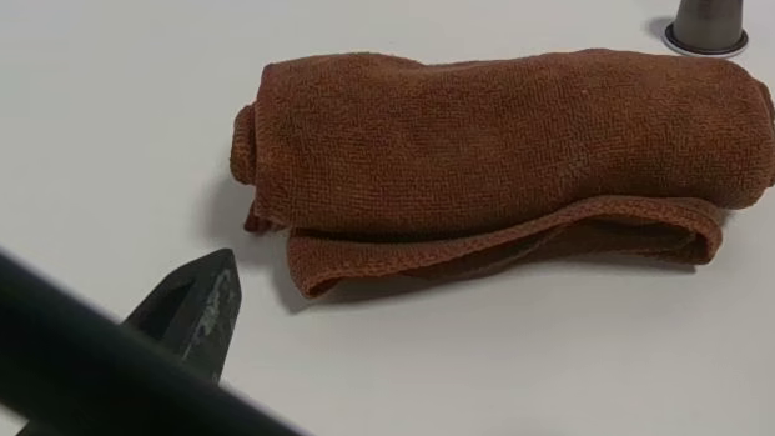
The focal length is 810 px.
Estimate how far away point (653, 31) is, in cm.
35.9
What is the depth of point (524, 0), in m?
0.385
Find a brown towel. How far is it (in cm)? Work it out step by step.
Pixel: (507, 164)
Endpoints: (498, 60), (516, 264)
Size in pixels = √((516 − 498)² + (264 − 60)²) = 205 px
True size ≈ 6.3 cm
Distance = focal length × true size ÷ size in pixels = 810 × 6.3 ÷ 205 = 24.9 cm
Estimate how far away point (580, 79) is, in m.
0.240
